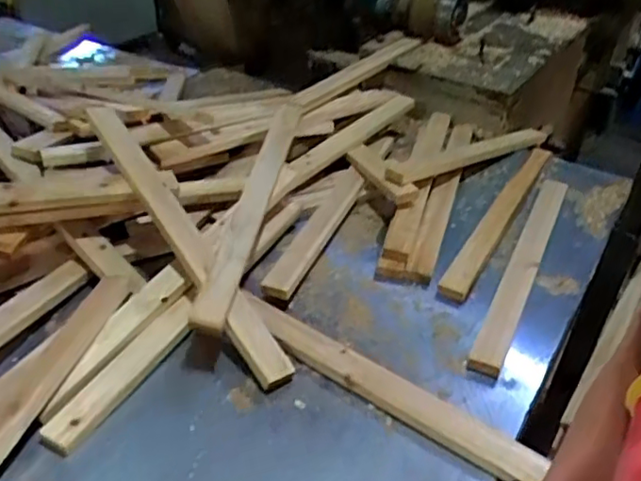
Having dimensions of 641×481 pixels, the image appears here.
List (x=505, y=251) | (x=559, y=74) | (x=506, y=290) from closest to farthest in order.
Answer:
1. (x=506, y=290)
2. (x=505, y=251)
3. (x=559, y=74)

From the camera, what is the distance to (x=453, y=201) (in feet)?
3.65

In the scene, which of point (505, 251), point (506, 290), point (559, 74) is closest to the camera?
point (506, 290)

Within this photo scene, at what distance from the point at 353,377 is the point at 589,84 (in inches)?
59.91

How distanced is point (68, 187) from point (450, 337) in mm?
566

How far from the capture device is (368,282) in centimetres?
91.9

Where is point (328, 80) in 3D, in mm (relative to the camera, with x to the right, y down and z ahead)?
(16, -317, 1228)

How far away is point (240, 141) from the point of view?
42.49 inches

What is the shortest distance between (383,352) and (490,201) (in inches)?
17.96

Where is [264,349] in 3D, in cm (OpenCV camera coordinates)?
(-7.0, 13.6, 77.4)

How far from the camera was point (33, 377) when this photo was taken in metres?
0.71

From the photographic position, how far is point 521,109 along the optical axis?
4.431ft

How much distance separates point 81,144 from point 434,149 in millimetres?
641

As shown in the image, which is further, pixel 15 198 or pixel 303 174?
pixel 303 174

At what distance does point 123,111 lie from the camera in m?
1.07

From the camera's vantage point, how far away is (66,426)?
67.5 centimetres

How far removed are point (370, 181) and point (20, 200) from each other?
1.917 feet

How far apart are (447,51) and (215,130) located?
0.65 m

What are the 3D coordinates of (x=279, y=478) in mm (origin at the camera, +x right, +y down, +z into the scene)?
(-43, 248, 645)

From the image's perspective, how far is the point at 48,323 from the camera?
82.6 cm

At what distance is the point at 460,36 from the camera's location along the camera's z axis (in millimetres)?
1517

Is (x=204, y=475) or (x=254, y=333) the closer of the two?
(x=204, y=475)
